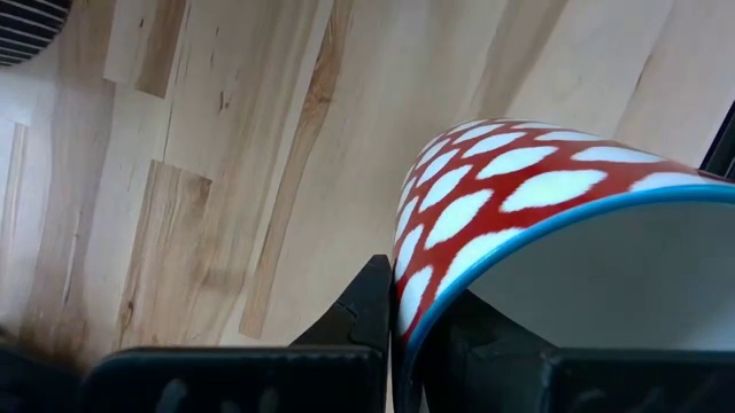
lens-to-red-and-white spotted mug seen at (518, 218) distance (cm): 6.3
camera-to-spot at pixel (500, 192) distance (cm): 7.2
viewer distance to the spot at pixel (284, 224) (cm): 24.1
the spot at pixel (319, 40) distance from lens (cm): 22.0
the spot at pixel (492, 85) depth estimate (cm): 21.4
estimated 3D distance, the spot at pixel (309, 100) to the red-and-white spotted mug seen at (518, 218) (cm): 18.7
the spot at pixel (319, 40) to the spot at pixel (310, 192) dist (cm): 9.1
